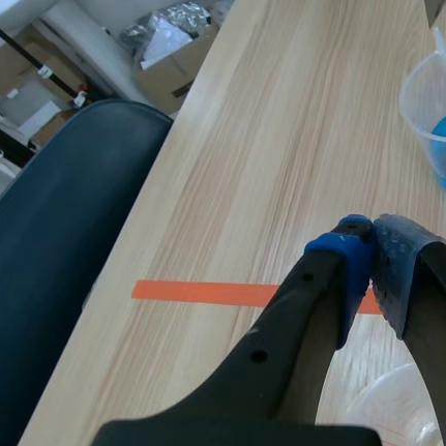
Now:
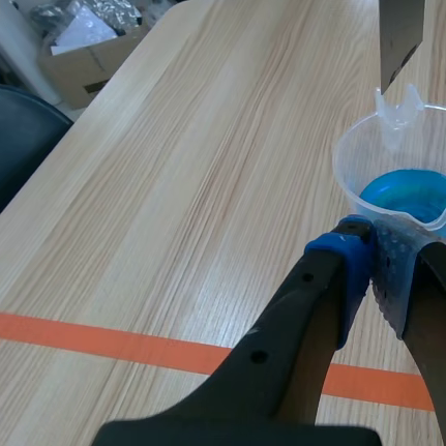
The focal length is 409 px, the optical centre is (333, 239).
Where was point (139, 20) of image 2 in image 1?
[208, 19]
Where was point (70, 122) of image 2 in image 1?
[171, 121]
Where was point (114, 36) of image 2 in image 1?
[189, 40]
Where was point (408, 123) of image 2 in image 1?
out of view
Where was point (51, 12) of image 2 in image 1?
[136, 31]
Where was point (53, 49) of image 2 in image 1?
[142, 64]
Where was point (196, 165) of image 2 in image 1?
[279, 136]
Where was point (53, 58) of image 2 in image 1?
[144, 72]
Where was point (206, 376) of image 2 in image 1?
hidden
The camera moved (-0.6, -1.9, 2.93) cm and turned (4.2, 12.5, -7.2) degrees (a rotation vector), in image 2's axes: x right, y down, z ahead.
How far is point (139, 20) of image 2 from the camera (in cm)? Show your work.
Match in image 1: (208, 19)
Lens distortion: small
Without the rotation = (208, 19) rotated by (-4.2, -12.5, 7.2) degrees = (139, 19)
Parallax in y = 19 - 20 = -1 px, too small to triangulate
Estimated depth ~ 187.3 cm
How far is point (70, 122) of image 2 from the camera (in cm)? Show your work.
Match in image 1: (171, 121)
Lens distortion: small
Without the rotation = (171, 121) rotated by (-4.2, -12.5, 7.2) degrees = (78, 114)
Parallax in x = 78 - 70 = 8 px, too small to triangulate
Estimated depth ~ 47.5 cm
